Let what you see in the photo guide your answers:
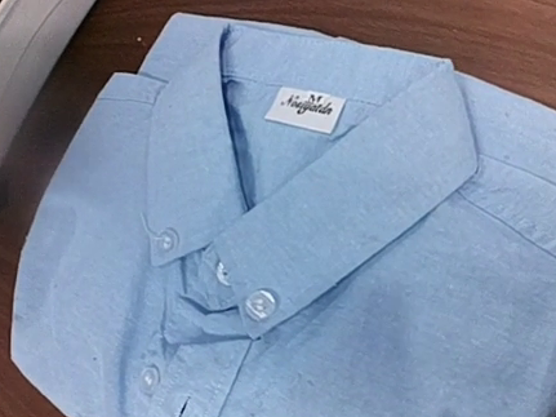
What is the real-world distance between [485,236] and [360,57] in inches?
3.76

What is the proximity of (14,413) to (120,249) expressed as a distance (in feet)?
0.560

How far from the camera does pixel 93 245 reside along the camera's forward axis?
209mm

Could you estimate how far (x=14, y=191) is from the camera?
11.67 inches

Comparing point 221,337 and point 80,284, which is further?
point 80,284

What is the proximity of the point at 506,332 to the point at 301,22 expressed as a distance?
19.4 centimetres

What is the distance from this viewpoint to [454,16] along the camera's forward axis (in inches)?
8.05

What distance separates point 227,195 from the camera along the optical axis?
0.608 feet

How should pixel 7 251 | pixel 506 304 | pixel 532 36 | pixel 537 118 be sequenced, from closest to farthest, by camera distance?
pixel 506 304 < pixel 537 118 < pixel 532 36 < pixel 7 251

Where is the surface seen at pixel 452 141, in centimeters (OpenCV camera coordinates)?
(6.7, -2.7, 16.0)

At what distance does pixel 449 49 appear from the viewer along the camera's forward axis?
0.200 m

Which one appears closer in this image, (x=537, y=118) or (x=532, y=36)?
(x=537, y=118)

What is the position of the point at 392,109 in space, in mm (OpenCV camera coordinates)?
(44, -40, 166)

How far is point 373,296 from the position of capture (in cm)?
15.5

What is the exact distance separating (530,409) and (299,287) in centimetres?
9.8

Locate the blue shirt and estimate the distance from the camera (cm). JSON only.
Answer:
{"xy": [317, 313], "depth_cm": 16.0}

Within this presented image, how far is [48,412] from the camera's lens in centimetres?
23.5

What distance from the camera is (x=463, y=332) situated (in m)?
0.142
